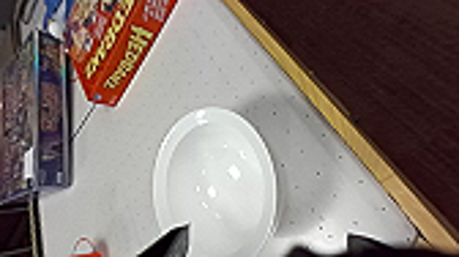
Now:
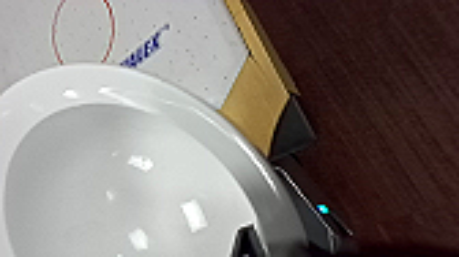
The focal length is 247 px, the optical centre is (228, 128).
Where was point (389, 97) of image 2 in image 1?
out of view
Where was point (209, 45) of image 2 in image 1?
[343, 207]
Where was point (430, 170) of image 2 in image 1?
out of view
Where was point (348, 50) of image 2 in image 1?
[457, 123]
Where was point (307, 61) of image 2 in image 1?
[403, 140]
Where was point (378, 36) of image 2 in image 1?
out of view
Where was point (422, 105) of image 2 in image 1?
out of view
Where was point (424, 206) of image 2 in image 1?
out of view
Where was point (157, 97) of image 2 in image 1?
moved
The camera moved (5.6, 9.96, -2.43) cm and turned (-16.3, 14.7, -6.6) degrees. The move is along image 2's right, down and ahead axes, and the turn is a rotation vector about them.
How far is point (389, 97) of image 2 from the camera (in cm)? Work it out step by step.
Same point in image 1: out of view, so can't triangulate
Estimated depth ≈ 85.2 cm
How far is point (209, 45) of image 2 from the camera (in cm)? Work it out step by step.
Same point in image 1: (343, 207)
Lens distortion: small
Without the rotation = (343, 207) rotated by (16.3, -14.7, 6.6) degrees = (264, 139)
Disparity in y = 139 - 45 = 94 px
Pixels from centre = 139 - 128 = 11 px
Depth = (focal length * move down - pixels from centre * move ahead) / disparity = (247 * 9.96 - 11 * (-2.43)) / 94 = (2460.12 - (-26.73)) / 94 = 2486.85 / 94 = 26.5 cm
